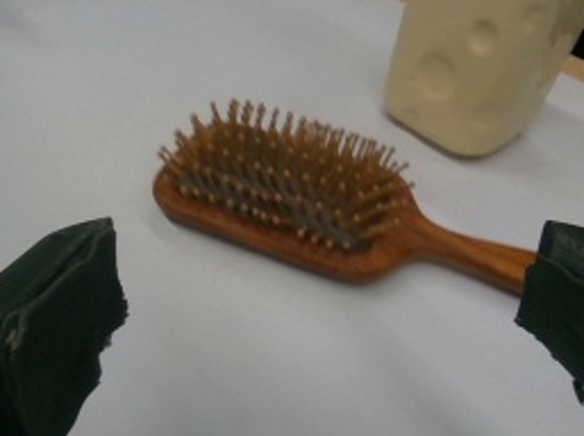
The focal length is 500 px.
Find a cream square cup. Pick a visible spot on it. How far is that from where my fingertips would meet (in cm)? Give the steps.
Where the fingertips would meet: pixel (311, 246), depth: about 11.2 cm
Cream square cup: pixel (501, 1), depth: about 24.4 cm
Forward = object depth - fingertip depth = 24.4 - 11.2 = 13.2 cm
Right of the fingertips: about 10.5 cm
Down from the fingertips: about -11.4 cm
Straight-line distance = sqrt(forward^2 + right^2 + down^2) = sqrt(13.2^2 + 10.5^2 + (-11.4)^2) = 20.4 cm
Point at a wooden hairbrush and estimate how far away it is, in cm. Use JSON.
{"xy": [294, 189], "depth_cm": 23.4}
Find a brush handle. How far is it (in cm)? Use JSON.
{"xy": [494, 262], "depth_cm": 23.0}
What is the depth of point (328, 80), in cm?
37.3
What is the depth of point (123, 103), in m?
0.327
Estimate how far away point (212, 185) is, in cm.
24.0
